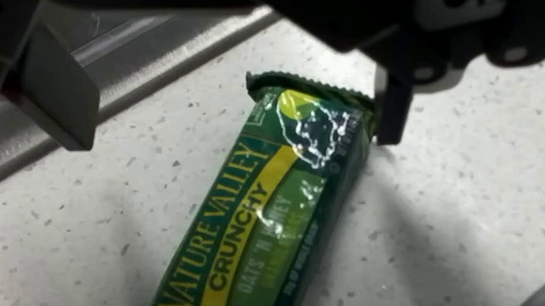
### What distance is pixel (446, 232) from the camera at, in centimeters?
approximately 16.7 cm

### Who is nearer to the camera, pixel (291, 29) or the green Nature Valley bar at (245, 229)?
the green Nature Valley bar at (245, 229)

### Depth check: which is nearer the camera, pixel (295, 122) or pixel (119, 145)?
pixel (295, 122)

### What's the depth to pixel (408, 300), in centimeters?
approximately 16.0 cm

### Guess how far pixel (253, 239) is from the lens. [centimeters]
approximately 16.0 cm

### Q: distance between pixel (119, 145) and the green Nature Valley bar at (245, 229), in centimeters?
approximately 8.3 cm

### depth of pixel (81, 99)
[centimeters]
approximately 15.7 cm

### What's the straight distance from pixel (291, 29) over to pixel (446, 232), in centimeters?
approximately 11.2 cm

